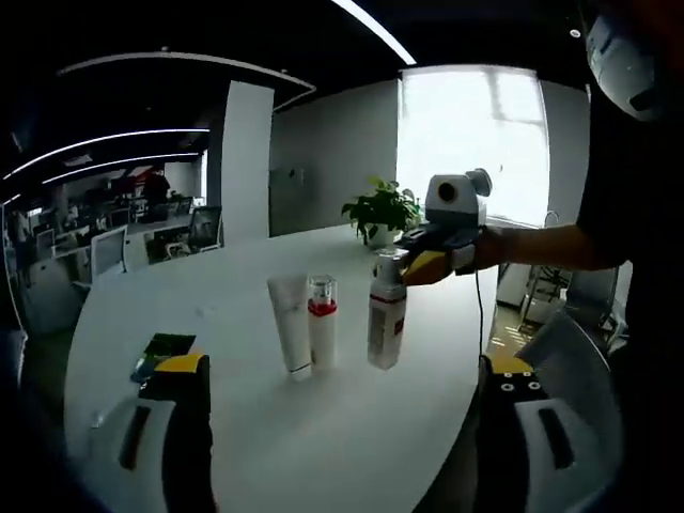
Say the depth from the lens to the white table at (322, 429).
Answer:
24 cm
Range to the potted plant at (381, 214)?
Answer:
105 cm
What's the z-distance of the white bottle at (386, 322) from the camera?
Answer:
19 cm
